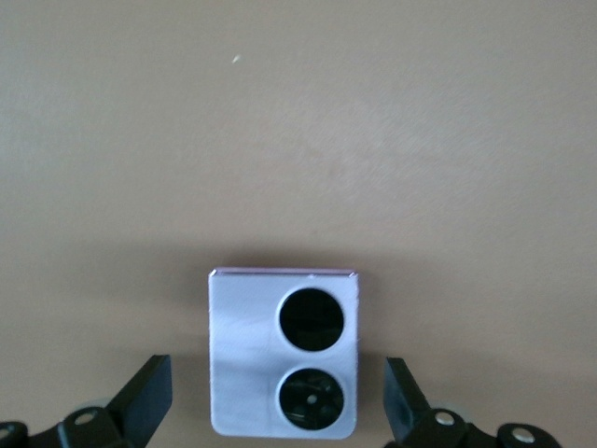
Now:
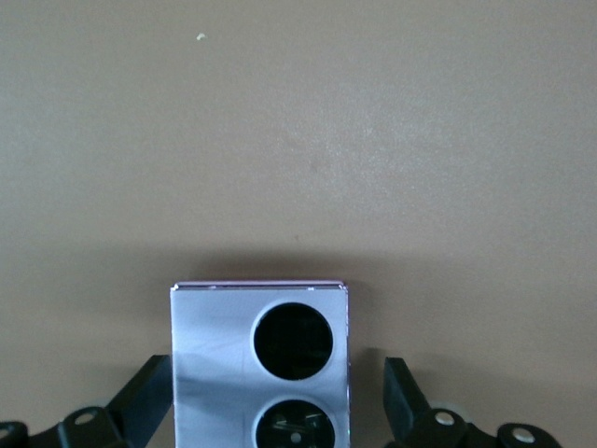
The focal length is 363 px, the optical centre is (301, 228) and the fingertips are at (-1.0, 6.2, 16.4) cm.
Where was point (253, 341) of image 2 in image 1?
[278, 319]
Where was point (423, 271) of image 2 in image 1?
[421, 264]
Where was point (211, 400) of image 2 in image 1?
[241, 368]
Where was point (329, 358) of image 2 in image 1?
[341, 334]
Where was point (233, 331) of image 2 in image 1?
[261, 311]
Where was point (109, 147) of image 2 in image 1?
[155, 153]
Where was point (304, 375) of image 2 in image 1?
[320, 348]
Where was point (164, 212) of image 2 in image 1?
[201, 209]
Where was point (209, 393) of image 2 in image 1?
[239, 362]
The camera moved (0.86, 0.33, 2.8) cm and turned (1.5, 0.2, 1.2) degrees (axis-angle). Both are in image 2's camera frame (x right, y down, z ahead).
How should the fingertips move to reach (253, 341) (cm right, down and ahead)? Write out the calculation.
In image 1: (278, 319)
Lens distortion: small
Without the rotation = (278, 319) rotated by (-1.5, -0.2, -1.2) degrees = (279, 330)
Disparity in x = 279 - 253 = 26 px
Pixels from centre = 279 - 301 = -22 px
Depth = (focal length * move right - pixels from centre * move ahead) / disparity = (363 * 0.86 - (-22) * 2.8) / 26 = (312.18 - (-61.6)) / 26 = 373.78 / 26 = 14.4 cm
Right of the camera = (x - centre x) * depth / focal length = (253 - 301) * 14.4 / 363 = -1.9 cm
Down from the camera = (y - centre y) * depth / focal length = (341 - 228) * 14.4 / 363 = 4.5 cm
From the fingertips = (right, down, depth) - fingertips = (-1.9, 4.5, 14.4) - (-1.0, 6.2, 16.4) = (-0.9, -1.7, -2.0) cm
If I closed now, would that point be between the fingertips? no
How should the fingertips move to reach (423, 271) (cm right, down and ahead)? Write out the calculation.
In image 1: (421, 264)
Lens distortion: small
Without the rotation = (421, 264) rotated by (-1.5, -0.2, -1.2) degrees = (421, 271)
Disparity in x = 421 - 423 = -2 px, too small to triangulate
Depth by eye: about 15.8 cm
Right of the camera = (x - centre x) * depth / focal length = (423 - 301) * 15.8 / 363 = 5.3 cm
Down from the camera = (y - centre y) * depth / focal length = (271 - 228) * 15.8 / 363 = 1.9 cm
From the fingertips = (right, down, depth) - fingertips = (5.3, 1.9, 15.8) - (-1.0, 6.2, 16.4) = (6.3, -4.3, -0.6) cm
If I closed now, would that point be between the fingertips? no
